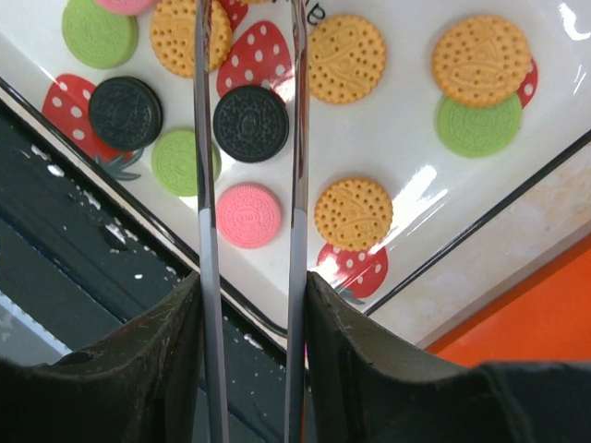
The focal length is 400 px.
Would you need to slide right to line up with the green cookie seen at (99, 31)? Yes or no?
no
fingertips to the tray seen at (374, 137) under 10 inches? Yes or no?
yes
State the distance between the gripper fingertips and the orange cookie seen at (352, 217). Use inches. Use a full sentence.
From the fingertips, the distance to the orange cookie seen at (352, 217) comes to 4.7 inches.
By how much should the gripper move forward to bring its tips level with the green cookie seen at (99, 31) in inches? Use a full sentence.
In the gripper's forward direction, the gap from the tips to the green cookie seen at (99, 31) measures 6.4 inches.
